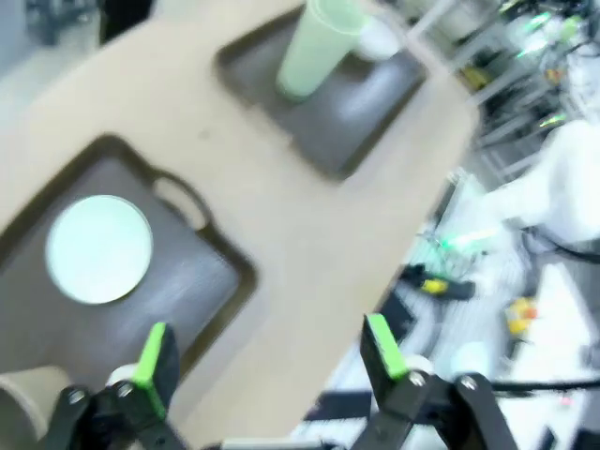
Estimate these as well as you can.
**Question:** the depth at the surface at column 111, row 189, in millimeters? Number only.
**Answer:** 391

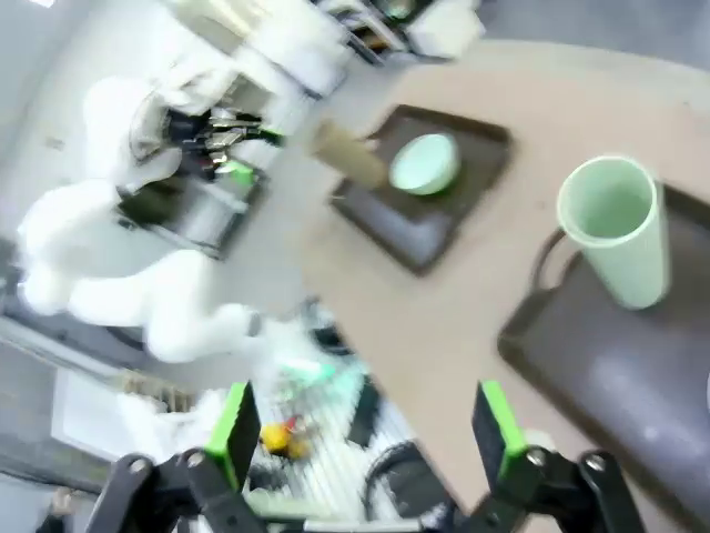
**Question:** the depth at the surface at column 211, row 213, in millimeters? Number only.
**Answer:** 4515

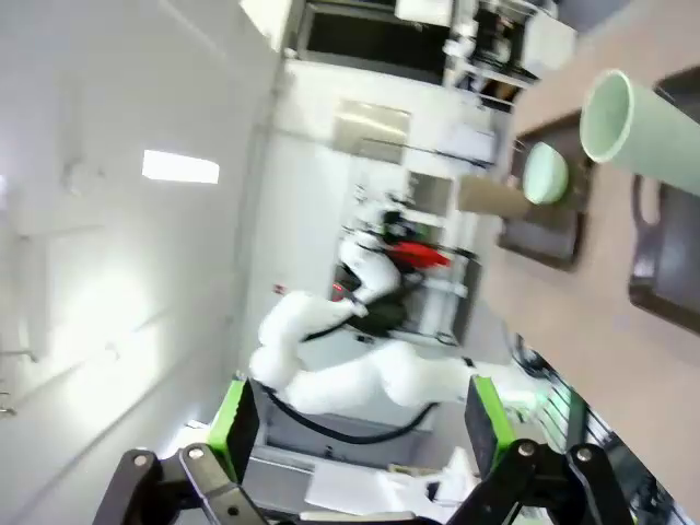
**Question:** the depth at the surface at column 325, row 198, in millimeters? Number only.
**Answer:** 4728

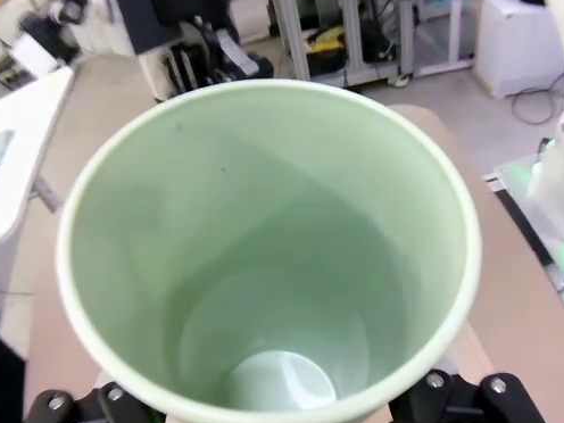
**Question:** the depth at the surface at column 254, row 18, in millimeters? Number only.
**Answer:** 2884

